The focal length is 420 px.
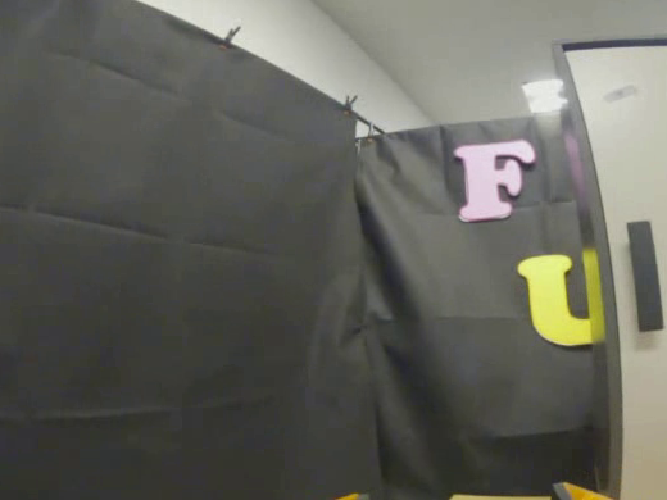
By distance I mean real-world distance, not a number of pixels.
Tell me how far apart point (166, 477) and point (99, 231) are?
0.495m

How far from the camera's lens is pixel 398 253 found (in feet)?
3.391

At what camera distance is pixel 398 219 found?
3.510 ft

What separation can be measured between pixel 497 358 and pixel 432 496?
1.562 feet

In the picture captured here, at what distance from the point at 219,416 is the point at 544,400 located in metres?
0.736

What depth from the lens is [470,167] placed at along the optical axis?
1036 millimetres

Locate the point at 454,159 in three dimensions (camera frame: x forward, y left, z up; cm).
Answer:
(105.5, -31.6, 28.3)

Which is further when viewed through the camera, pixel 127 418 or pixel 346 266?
pixel 346 266

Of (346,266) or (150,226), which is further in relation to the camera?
(346,266)

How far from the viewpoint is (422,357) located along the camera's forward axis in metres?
0.959

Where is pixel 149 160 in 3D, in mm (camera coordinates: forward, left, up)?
(727, 365, 194)

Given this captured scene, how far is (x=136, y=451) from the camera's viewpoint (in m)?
0.582

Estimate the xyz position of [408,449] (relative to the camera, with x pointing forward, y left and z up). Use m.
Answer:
(0.949, -0.169, -0.591)

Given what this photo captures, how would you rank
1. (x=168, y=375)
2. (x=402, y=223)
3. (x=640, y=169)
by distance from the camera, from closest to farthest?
(x=640, y=169) < (x=168, y=375) < (x=402, y=223)

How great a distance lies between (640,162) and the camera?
17.25 inches

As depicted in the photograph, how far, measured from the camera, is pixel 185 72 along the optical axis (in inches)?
31.48

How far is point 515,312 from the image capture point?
0.899 m

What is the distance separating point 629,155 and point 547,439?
2.487ft

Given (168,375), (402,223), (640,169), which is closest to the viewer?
(640,169)

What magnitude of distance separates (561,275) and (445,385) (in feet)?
1.361

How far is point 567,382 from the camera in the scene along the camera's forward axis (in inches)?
31.59

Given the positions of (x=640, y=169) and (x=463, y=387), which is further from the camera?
(x=463, y=387)

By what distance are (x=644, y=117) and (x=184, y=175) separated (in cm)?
81.9
